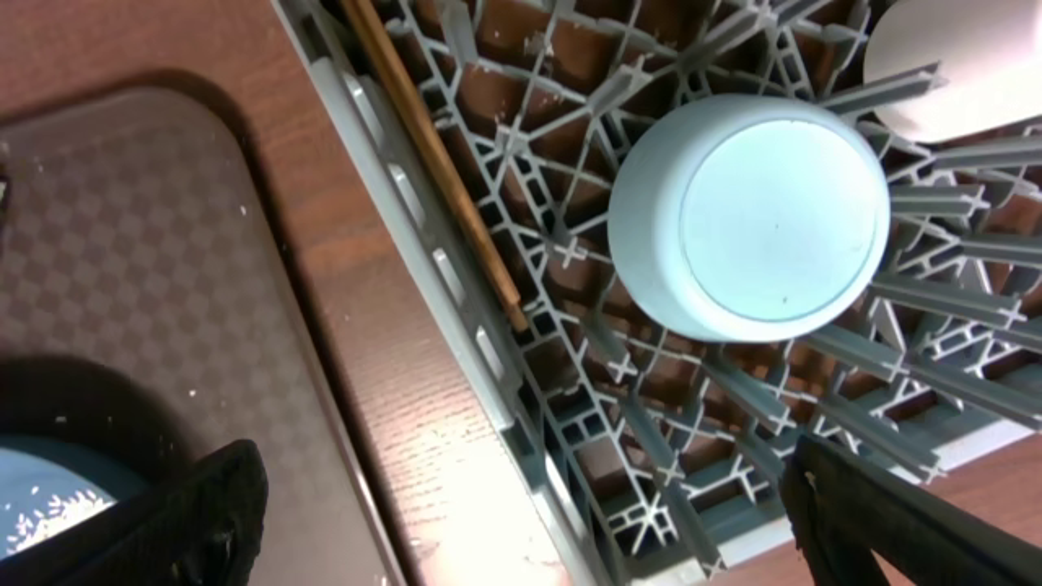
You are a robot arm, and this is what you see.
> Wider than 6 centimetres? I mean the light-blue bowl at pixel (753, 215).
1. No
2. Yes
2
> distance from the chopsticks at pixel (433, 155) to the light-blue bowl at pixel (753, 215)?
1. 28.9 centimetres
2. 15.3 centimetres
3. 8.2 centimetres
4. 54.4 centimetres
2
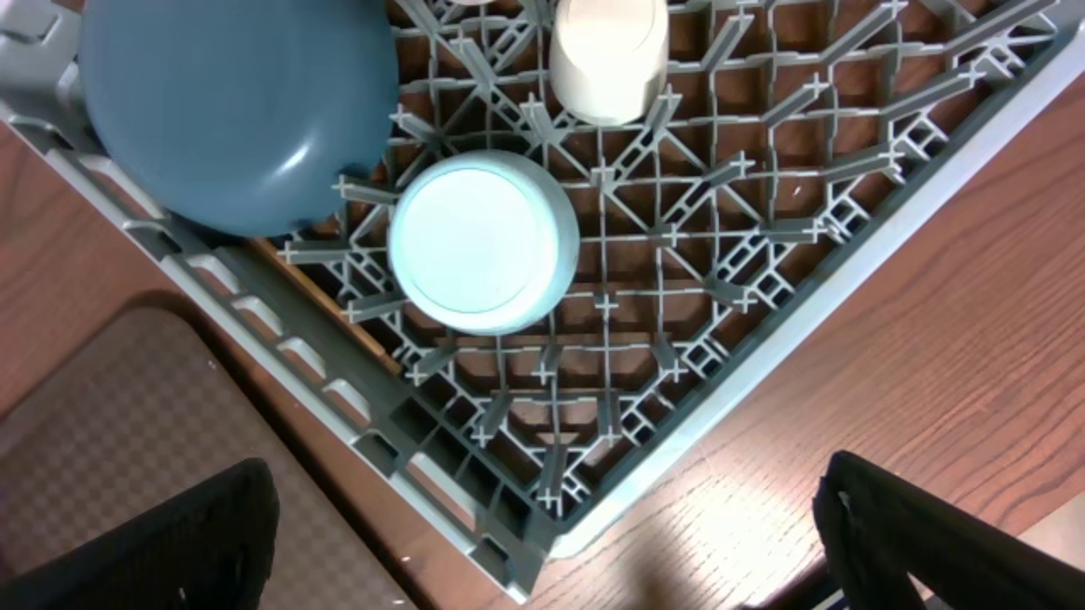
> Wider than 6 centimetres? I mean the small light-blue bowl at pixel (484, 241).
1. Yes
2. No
1
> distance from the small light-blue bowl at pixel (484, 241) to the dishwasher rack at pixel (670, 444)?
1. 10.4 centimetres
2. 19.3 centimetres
2
